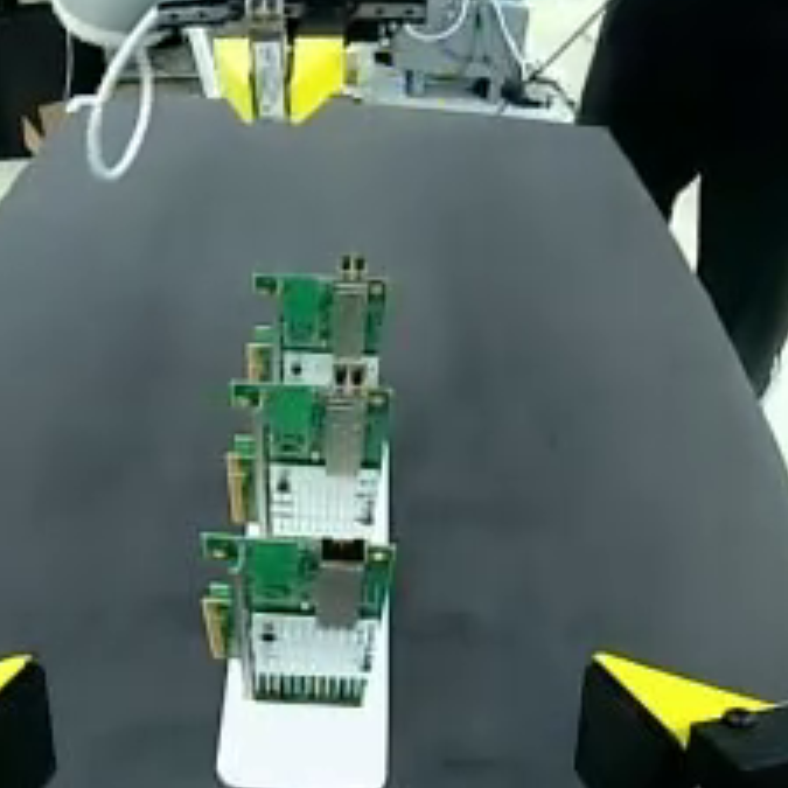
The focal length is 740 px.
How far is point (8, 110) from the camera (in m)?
2.273
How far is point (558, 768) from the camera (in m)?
0.319
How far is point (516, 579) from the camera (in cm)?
39.8
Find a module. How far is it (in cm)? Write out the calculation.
Pixel: (299, 607)
Opposite edges: (204, 614), (379, 624)
Apparent size = √((379 - 204)² + (624 - 614)²) = 175 px
True size ≈ 6.5 cm
Depth = focal length · true size / apparent size = 740 · 6.5 / 175 = 27.5 cm
